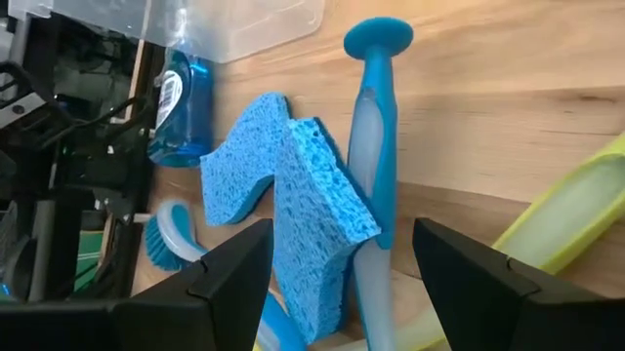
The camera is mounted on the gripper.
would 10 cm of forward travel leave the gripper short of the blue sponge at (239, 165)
Yes
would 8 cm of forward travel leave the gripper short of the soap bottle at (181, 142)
Yes
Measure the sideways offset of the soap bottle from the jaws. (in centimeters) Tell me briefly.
From here, 13.3 cm left.
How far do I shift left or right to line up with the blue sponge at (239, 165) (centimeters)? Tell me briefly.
Probably 6.9 cm left.
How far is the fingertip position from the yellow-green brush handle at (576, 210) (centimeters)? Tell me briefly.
Looks like 7.3 cm.
